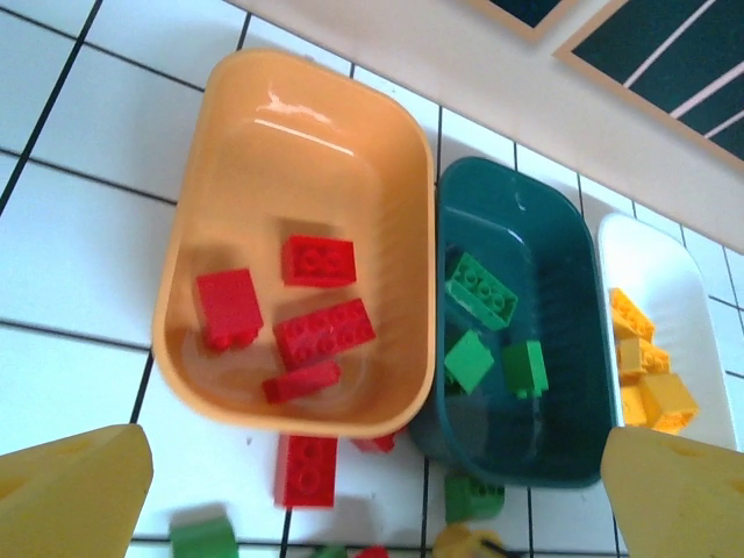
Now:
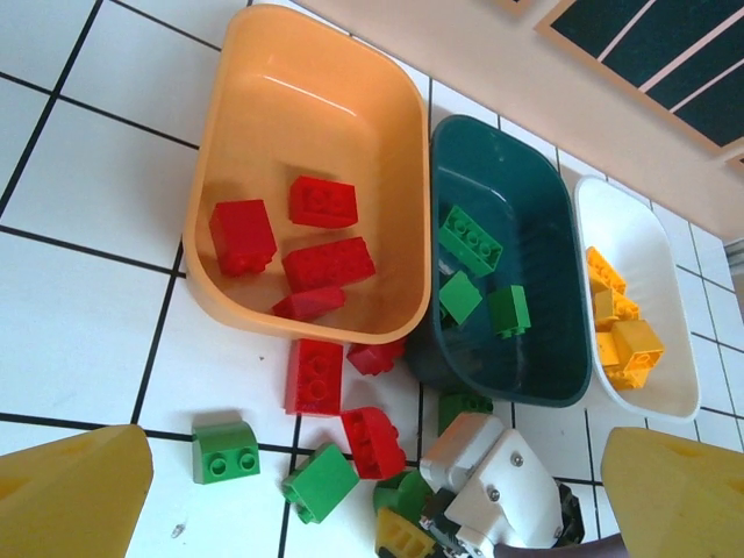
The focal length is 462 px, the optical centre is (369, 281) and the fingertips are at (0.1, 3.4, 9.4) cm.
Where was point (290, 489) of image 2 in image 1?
out of view
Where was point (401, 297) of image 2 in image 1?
[402, 370]
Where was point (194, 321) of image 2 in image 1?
[174, 405]
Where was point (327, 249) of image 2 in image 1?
[321, 316]
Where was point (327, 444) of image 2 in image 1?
[320, 536]
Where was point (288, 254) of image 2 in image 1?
[279, 323]
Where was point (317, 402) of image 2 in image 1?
[309, 495]
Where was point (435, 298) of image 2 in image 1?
[439, 372]
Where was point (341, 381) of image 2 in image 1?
[335, 470]
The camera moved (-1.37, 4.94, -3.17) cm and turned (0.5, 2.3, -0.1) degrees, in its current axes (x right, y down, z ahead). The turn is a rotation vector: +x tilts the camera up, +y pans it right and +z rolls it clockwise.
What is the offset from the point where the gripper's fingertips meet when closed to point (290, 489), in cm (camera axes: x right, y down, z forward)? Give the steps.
Match in image 1: out of view, so can't triangulate
Estimated depth ≈ 28.4 cm
Right of the camera ≈ -5.0 cm
Down from the camera ≈ 12.9 cm
Offset = (right, down, depth) - fingertips = (-5.0, 12.9, 28.4) - (0.1, 3.4, 9.4) = (-5.1, 9.5, 19.0) cm
Would closing now pinch that exact spot? no
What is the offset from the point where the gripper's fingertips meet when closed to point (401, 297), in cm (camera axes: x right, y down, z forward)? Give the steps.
Match in image 1: (402, 370)
Lens distortion: small
Corrected for the turn = (402, 370) rotated by (-0.5, -2.3, 0.1) degrees = (383, 374)
Disparity in y = 374 - 297 = 77 px
Pixels from centre = 374 - 281 = 93 px
Depth = (focal length * move down - pixels from centre * move ahead) / disparity = (462 * 4.94 - 93 * (-3.17)) / 77 = (2282.28 - (-294.81)) / 77 = 2577.09 / 77 = 33.5 cm
Right of the camera = (x - centre x) * depth / focal length = (401 - 369) * 33.5 / 462 = 2.3 cm
Down from the camera = (y - centre y) * depth / focal length = (297 - 281) * 33.5 / 462 = 1.2 cm
Offset = (right, down, depth) - fingertips = (2.3, 1.2, 33.5) - (0.1, 3.4, 9.4) = (2.2, -2.2, 24.1) cm
Would closing now pinch that exact spot? no
